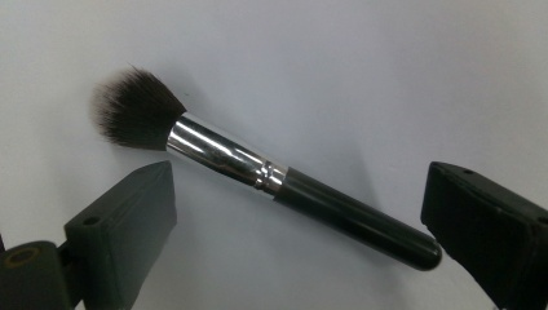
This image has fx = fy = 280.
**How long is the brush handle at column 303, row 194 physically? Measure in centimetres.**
7.6 cm

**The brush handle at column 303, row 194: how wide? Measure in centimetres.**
1.5 cm

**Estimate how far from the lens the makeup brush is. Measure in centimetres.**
11.8 cm

